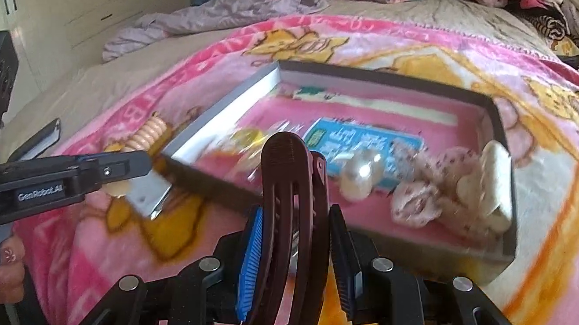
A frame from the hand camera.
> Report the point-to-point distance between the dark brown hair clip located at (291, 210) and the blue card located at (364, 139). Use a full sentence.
In the real scene, the dark brown hair clip located at (291, 210) and the blue card are separated by 18.2 centimetres, point to point.
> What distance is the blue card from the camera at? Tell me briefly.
The blue card is at a depth of 27.3 centimetres.
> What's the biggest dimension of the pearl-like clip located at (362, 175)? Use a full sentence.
At its longest, the pearl-like clip located at (362, 175) measures roughly 4.5 centimetres.
